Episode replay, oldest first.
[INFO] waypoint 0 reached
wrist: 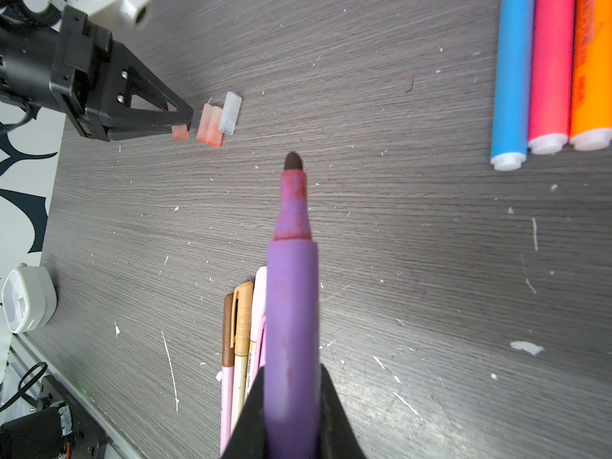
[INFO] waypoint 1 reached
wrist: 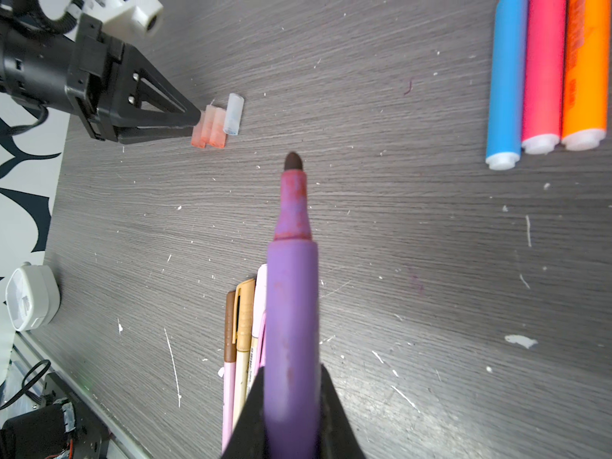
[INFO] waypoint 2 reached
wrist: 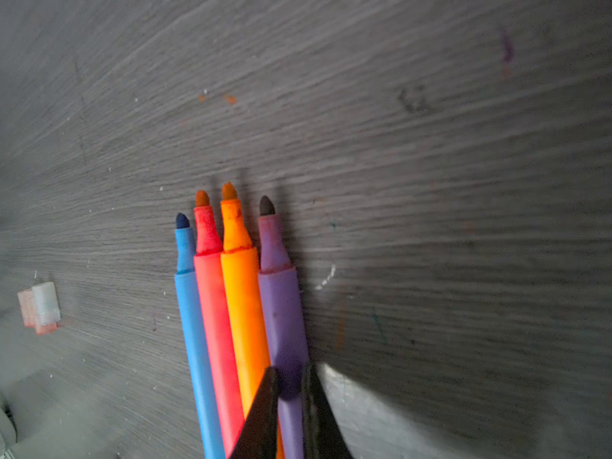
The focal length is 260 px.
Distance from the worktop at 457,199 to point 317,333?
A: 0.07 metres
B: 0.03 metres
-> A
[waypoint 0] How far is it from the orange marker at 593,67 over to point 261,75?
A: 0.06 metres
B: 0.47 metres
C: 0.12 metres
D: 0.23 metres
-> D
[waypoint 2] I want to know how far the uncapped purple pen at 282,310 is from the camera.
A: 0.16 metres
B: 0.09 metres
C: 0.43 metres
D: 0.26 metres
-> B
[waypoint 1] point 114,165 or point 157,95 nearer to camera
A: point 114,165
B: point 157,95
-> B
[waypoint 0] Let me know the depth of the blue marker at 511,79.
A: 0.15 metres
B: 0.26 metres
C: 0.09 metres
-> A
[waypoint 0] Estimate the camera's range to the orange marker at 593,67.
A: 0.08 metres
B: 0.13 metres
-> B
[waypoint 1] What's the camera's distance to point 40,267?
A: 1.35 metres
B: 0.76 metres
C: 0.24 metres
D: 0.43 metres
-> D
